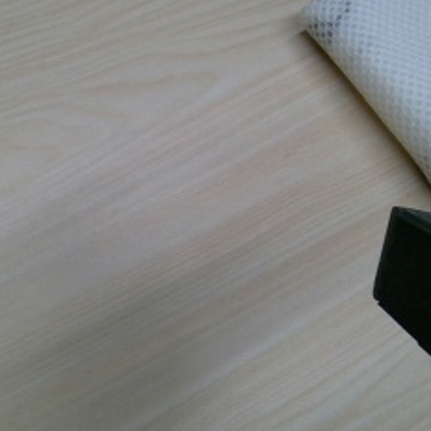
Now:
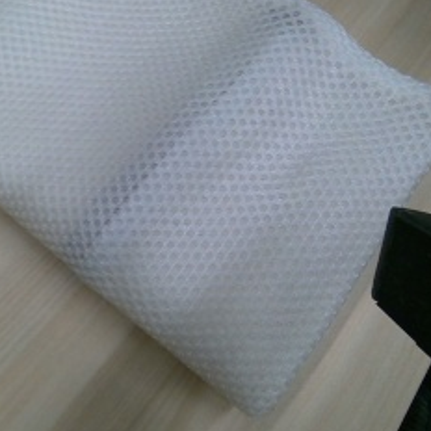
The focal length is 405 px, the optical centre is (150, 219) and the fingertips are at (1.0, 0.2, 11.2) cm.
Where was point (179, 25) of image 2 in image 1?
out of view
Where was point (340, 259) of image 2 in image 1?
out of view
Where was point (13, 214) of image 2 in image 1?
[384, 117]
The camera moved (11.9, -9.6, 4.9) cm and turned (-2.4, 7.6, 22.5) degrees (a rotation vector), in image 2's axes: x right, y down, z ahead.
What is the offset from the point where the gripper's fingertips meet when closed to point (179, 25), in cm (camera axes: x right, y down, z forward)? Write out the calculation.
In image 1: out of view, so can't triangulate
Estimated depth ≈ 18.6 cm
Right of the camera = (x - centre x) * depth / focal length = (179 - 150) * 18.6 / 405 = 1.3 cm
Down from the camera = (y - centre y) * depth / focal length = (25 - 219) * 18.6 / 405 = -8.9 cm
From the fingertips = (right, down, depth) - fingertips = (1.3, -8.9, 18.6) - (1.0, 0.2, 11.2) = (0.3, -9.1, 7.4) cm
Is that point where the fingertips would close? no
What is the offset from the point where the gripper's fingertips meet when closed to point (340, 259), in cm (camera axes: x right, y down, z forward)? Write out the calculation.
In image 1: out of view, so can't triangulate
Estimated depth ≈ 15.5 cm
Right of the camera = (x - centre x) * depth / focal length = (340 - 150) * 15.5 / 405 = 7.3 cm
Down from the camera = (y - centre y) * depth / focal length = (259 - 219) * 15.5 / 405 = 1.5 cm
From the fingertips = (right, down, depth) - fingertips = (7.3, 1.5, 15.5) - (1.0, 0.2, 11.2) = (6.3, 1.3, 4.3) cm
Is that point where the fingertips would close? no
